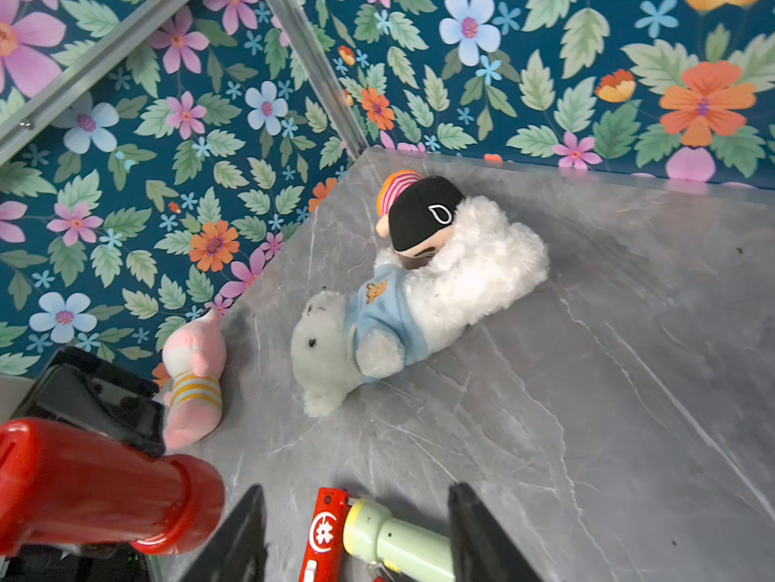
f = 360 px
Side of the pale green plastic flashlight seen at (382,539) with respect to the end effector: left or right? Right.
how far forward along the gripper's pointing direction is the pale green plastic flashlight seen at (382,539) relative to the finger tips
Give it in centimeters. 13.2 cm.
